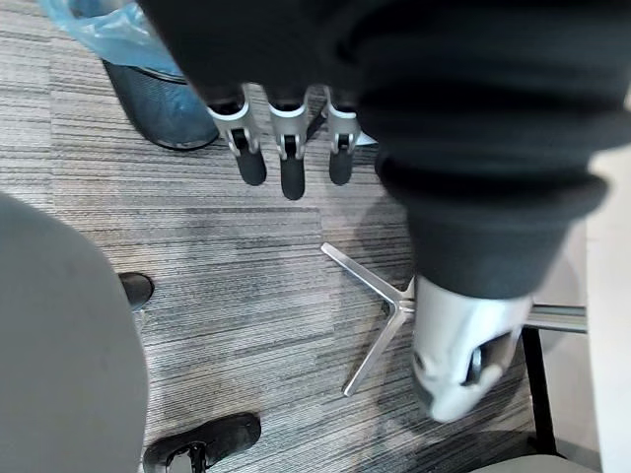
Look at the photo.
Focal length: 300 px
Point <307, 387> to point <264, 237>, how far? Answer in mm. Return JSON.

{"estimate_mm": 321}

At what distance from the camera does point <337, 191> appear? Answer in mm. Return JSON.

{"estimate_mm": 708}

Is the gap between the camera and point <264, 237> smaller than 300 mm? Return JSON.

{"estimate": false}

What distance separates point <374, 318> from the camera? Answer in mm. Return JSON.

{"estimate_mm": 704}

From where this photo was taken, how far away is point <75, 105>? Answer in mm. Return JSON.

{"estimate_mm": 500}

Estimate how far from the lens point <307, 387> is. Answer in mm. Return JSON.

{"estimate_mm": 618}

